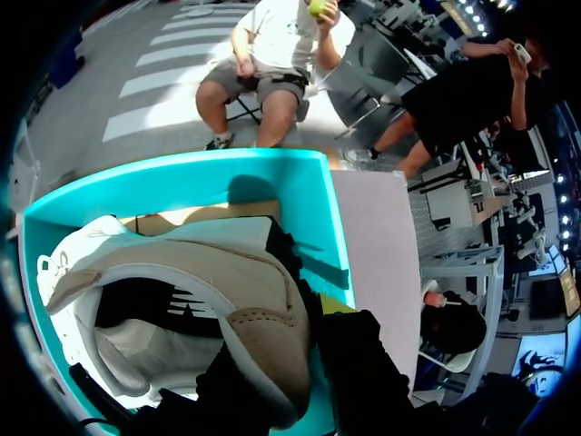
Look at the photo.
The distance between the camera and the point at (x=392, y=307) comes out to 34.3 cm.
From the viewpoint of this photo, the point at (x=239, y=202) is 24.6 cm away.
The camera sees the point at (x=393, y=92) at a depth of 93.6 cm.
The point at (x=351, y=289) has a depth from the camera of 14.7 cm.
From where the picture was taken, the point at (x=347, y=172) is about 34.9 cm away.
